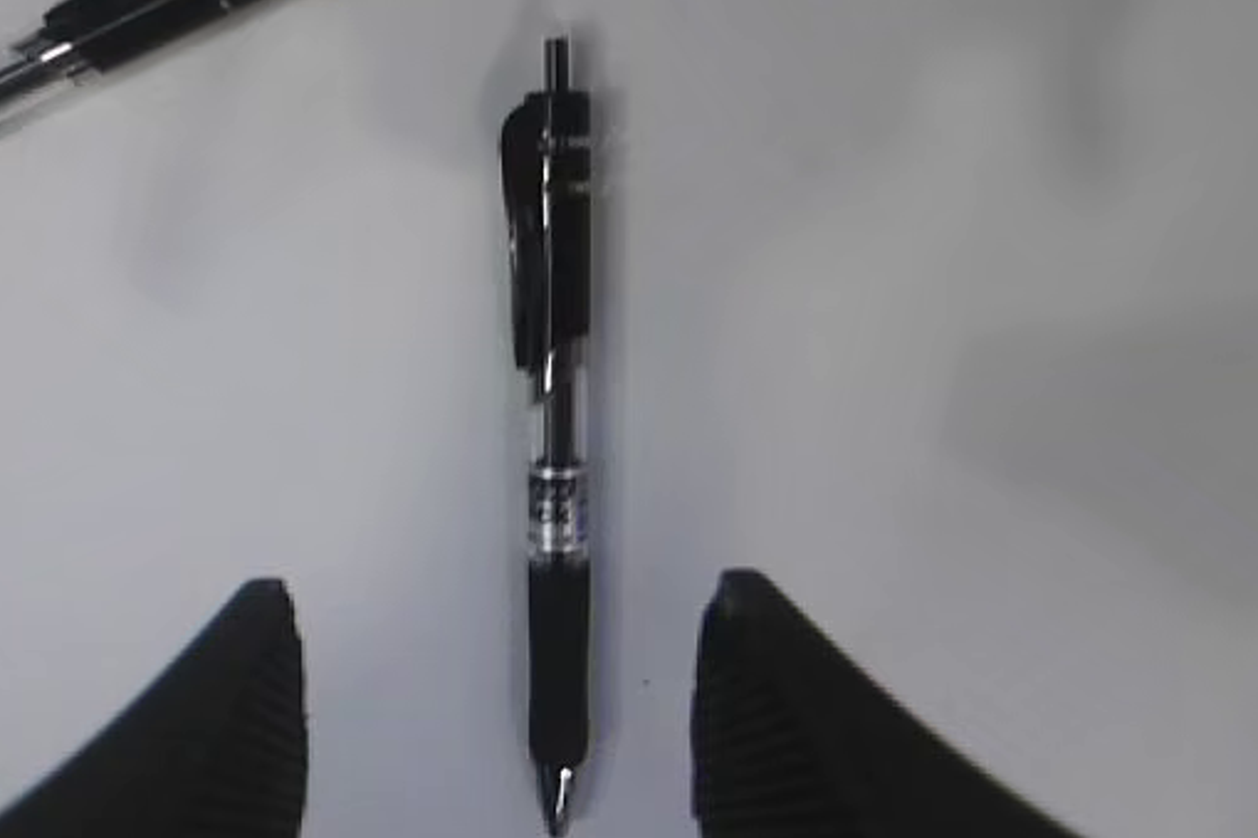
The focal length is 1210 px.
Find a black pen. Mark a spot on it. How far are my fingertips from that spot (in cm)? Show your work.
Where the fingertips would meet: at (489, 610), depth: about 12.1 cm
Black pen: at (557, 428), depth: about 21.7 cm
Ahead = object depth - fingertip depth = 21.7 - 12.1 = 9.6 cm
Right of the fingertips: about 1.1 cm
Down from the fingertips: about -1.2 cm
Straight-line distance = sqrt(ahead^2 + right^2 + down^2) = sqrt(9.6^2 + 1.1^2 + (-1.2)^2) = 9.7 cm
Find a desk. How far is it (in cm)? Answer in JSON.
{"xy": [989, 134], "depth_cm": 20.8}
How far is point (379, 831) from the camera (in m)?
0.24
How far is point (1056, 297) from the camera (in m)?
0.21
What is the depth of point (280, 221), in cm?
22.6
